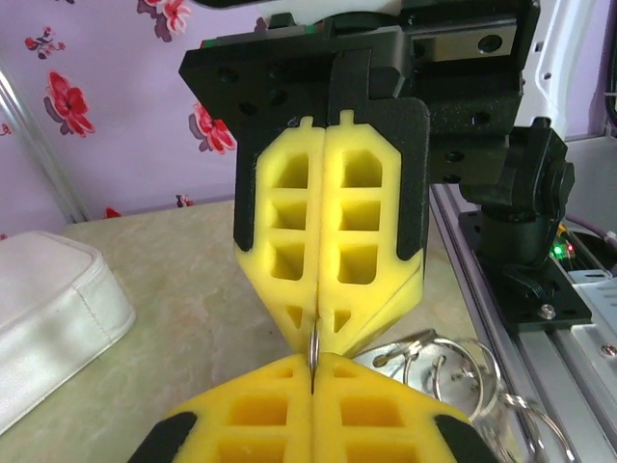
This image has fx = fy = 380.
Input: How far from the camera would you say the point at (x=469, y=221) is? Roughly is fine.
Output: I'd say 48 cm.
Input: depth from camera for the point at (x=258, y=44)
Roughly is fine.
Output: 11 cm, roughly.
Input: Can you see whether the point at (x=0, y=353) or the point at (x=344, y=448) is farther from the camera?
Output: The point at (x=0, y=353) sits farther back.
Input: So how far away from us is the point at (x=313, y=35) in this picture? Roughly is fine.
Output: The point at (x=313, y=35) sits about 11 cm away.
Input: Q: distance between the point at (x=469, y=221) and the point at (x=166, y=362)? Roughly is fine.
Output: It's about 39 cm.
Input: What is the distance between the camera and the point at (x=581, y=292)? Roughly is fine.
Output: The depth is 35 cm.
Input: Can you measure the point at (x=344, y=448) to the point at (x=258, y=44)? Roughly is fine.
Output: roughly 11 cm
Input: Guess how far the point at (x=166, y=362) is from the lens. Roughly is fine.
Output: It's about 39 cm away.
